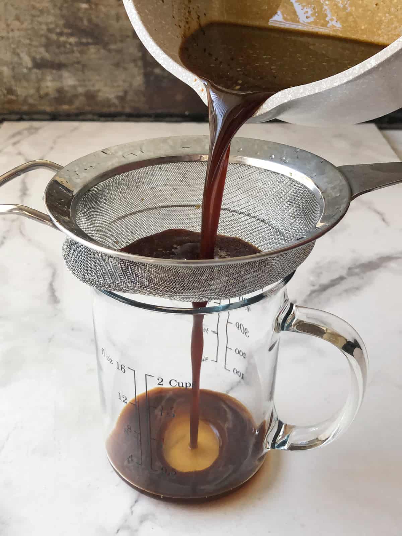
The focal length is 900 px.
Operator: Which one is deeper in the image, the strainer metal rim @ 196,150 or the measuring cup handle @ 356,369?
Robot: It's the strainer metal rim.
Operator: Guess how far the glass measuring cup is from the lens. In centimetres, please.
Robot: Somewhere near 46.5 centimeters.
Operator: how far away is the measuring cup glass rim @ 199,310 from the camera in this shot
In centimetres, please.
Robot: Estimated at 39.4 centimeters.
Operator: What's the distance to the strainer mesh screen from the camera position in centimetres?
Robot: I'd estimate 51.4 centimeters.
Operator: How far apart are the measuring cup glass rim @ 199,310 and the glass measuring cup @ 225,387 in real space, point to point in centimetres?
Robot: Straight line: 8.4 centimeters.
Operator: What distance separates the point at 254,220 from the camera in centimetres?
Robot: 50.2 centimeters or so.
